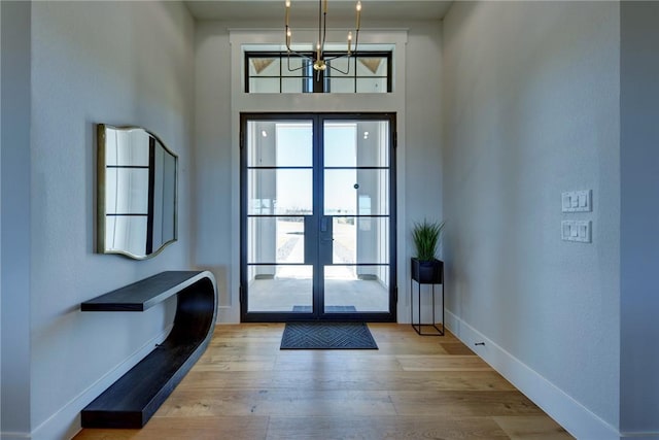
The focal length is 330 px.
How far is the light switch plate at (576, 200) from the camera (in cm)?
183.7
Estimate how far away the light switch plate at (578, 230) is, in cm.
184.4
